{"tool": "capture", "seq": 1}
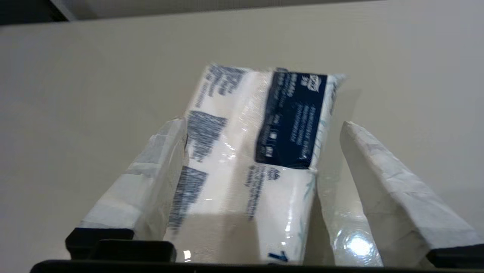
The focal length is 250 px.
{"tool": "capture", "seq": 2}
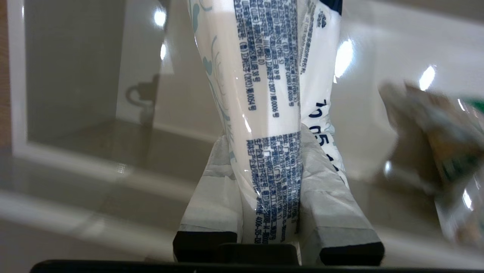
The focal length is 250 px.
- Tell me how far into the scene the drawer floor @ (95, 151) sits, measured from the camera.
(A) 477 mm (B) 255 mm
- B
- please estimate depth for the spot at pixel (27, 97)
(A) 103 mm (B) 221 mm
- B
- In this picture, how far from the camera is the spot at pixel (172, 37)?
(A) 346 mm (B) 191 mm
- A
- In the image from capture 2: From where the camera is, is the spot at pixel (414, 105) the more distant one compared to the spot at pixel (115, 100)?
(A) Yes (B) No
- B
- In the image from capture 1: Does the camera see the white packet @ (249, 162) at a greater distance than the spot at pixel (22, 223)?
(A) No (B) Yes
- A
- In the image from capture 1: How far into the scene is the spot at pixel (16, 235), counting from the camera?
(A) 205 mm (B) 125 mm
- A
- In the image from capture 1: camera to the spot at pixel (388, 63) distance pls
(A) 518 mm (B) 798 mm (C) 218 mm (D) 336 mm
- C
